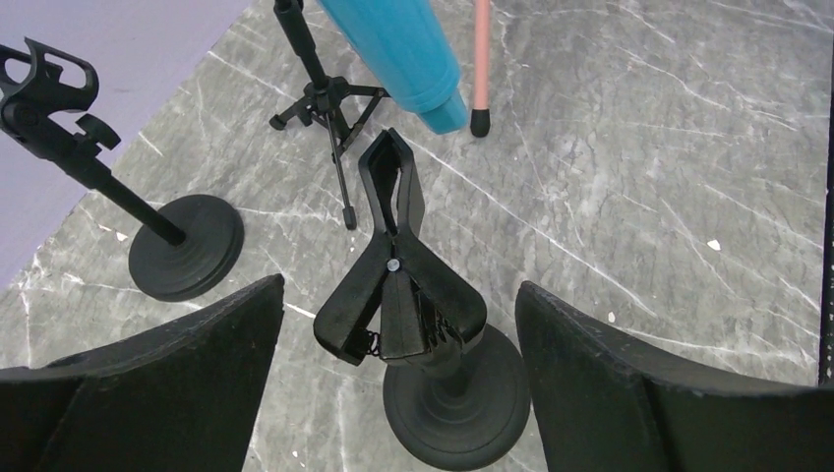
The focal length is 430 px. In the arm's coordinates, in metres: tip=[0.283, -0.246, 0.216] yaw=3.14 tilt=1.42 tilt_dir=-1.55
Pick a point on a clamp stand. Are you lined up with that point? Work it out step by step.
Clamp stand: at (455, 390)
Spot straight below the gripper: (398, 288)
Gap right in the picture ~ 0.000 m
Gap up in the picture ~ 0.000 m
Picture right, in the arm's axes = (cos(yaw), sin(yaw)) = (cos(3.14), sin(3.14)) = (-1.000, 0.002)
Picture up, in the arm's axes = (-sin(yaw), cos(yaw)) = (-0.002, -1.000)
Move = gap right * picture right + gap up * picture up = 0.000 * (-1.000, 0.002) + 0.000 * (-0.002, -1.000) = (0.000, 0.000) m
New position = tip + move = (0.283, -0.246) + (0.000, 0.000) = (0.283, -0.246) m
Distance to move = sqrt(0.000**2 + 0.000**2) = 0.000 m
Lined up (within 0.02 m)? 0.000 < 0.02, so yes
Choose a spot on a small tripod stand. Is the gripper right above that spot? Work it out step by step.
Small tripod stand: at (317, 108)
Spot straight below the gripper: (398, 288)
Gap right in the picture ~ -0.110 m
Gap up in the picture ~ 0.237 m
Picture right, in the arm's axes = (cos(yaw), sin(yaw)) = (cos(3.14), sin(3.14)) = (-1.000, 0.002)
Picture up, in the arm's axes = (-sin(yaw), cos(yaw)) = (-0.002, -1.000)
Move = gap right * picture right + gap up * picture up = -0.110 * (-1.000, 0.002) + 0.237 * (-0.002, -1.000) = (0.110, -0.237) m
New position = tip + move = (0.283, -0.246) + (0.110, -0.237) = (0.393, -0.483) m
Distance to move = sqrt(0.110**2 + (-0.237)**2) = 0.261 m
Lined up (within 0.02 m)? 0.261 >= 0.02, so no
